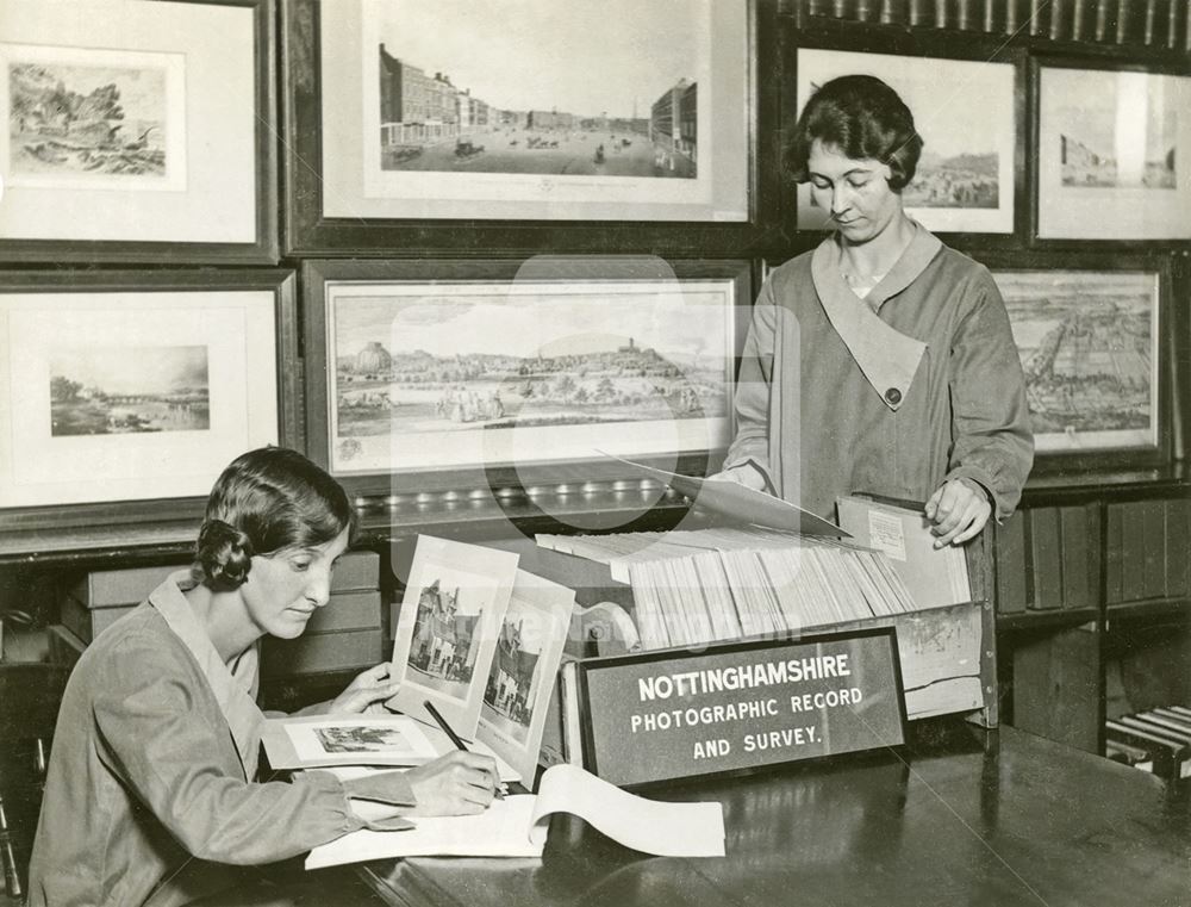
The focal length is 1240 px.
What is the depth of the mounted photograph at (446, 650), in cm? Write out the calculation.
Edges: (470, 543), (426, 723)
Real size ≈ 27.0 cm
Apparent size = √((470 − 426)² + (723 − 543)²) = 185 px
Distance = focal length × real size ÷ apparent size = 1240 × 27.0 ÷ 185 = 181.0 cm
